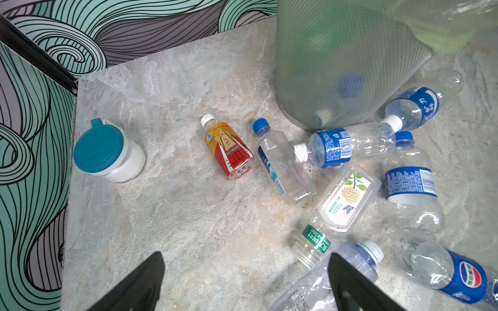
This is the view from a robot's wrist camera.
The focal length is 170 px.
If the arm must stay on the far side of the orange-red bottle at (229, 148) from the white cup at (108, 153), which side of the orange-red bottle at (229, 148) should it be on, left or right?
right
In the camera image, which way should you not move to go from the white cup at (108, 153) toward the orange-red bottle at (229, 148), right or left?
left
